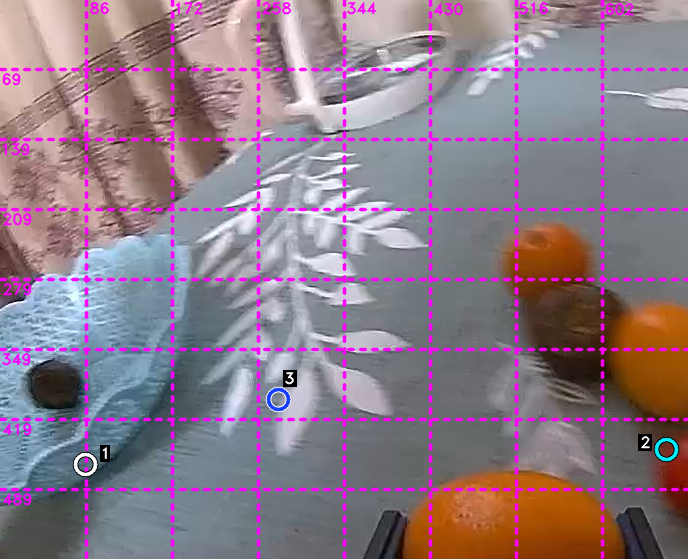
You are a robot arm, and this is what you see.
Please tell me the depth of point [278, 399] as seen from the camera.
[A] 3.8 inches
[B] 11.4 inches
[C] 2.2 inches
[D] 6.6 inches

[B]

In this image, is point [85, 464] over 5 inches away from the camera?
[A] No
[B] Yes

[B]

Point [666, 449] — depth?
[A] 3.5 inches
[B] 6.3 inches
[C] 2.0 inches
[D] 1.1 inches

[B]

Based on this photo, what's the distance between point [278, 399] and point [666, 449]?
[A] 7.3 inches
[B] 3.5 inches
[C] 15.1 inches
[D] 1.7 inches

[A]

